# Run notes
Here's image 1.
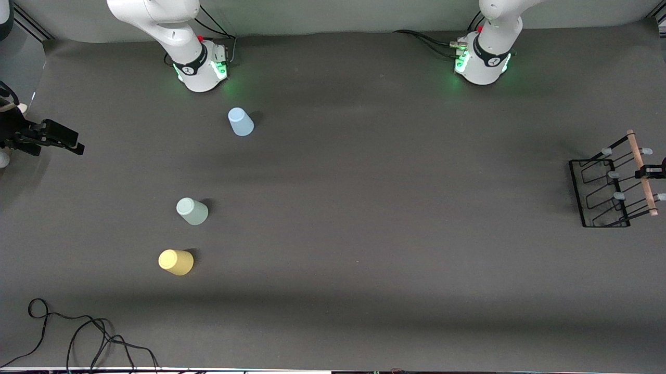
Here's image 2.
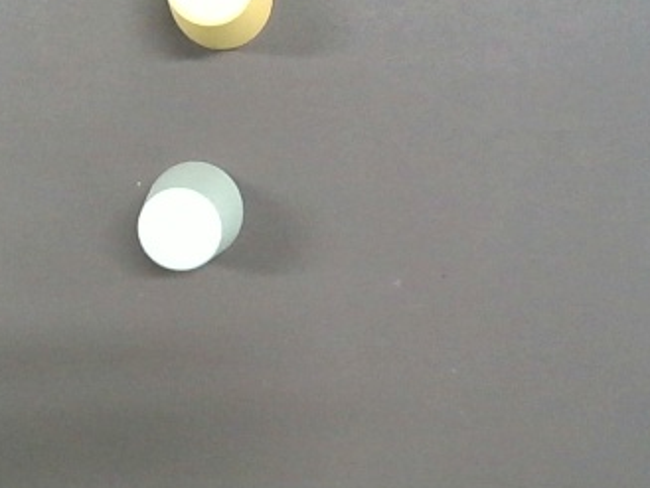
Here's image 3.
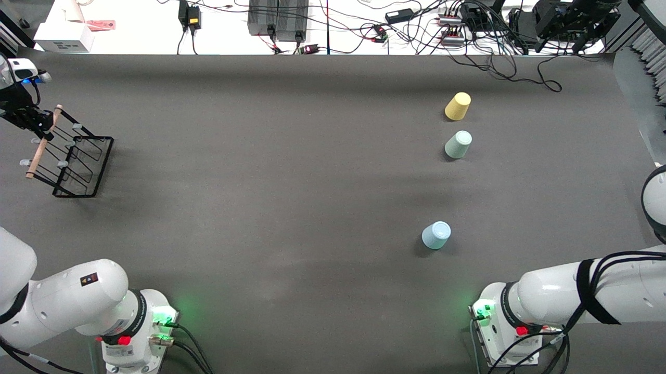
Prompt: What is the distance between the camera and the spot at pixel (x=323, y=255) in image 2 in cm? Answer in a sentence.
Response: The distance from the camera to the spot at pixel (x=323, y=255) in image 2 is 60.0 cm.

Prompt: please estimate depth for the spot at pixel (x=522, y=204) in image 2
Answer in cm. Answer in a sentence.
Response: Relative to the camera, the spot at pixel (x=522, y=204) in image 2 sits at a depth of 59.8 cm.

